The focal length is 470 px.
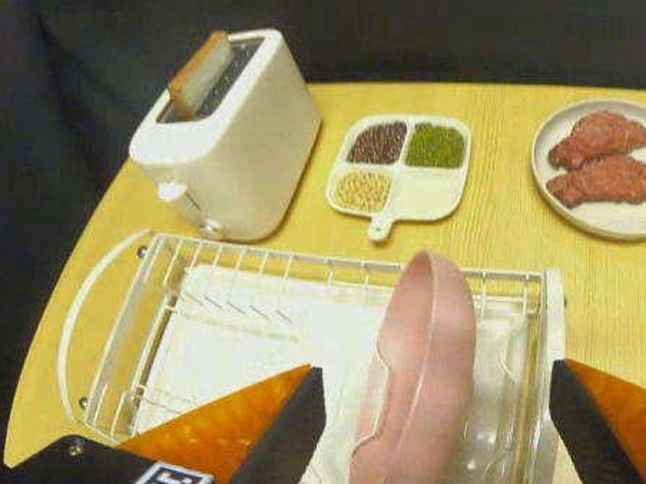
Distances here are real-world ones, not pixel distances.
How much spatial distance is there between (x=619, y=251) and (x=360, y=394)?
0.297m

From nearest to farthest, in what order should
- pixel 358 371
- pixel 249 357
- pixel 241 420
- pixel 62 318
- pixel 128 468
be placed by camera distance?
pixel 128 468 → pixel 241 420 → pixel 358 371 → pixel 249 357 → pixel 62 318

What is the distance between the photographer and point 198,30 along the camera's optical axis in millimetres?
693

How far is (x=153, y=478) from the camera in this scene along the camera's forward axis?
83 mm

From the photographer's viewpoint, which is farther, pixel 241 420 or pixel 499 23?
pixel 499 23

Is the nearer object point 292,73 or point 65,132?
point 292,73

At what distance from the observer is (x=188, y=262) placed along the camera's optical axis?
1.788 ft

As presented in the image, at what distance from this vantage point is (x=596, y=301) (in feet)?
1.247

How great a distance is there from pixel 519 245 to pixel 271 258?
264 millimetres

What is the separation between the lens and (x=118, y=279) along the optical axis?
22.82 inches

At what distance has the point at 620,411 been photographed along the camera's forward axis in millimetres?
100

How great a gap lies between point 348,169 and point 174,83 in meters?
0.235

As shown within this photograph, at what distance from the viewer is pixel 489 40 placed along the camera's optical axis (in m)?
0.553

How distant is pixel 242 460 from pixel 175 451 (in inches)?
0.68

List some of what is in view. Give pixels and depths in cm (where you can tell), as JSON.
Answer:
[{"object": "rack", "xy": [141, 337], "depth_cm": 50.8}, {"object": "plate", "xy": [413, 388]}]

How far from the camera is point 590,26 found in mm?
471

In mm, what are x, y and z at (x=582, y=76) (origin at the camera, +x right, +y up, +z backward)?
(357, 266, -547)

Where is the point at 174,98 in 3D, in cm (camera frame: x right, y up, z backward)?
(-16.0, 16.0, -44.7)
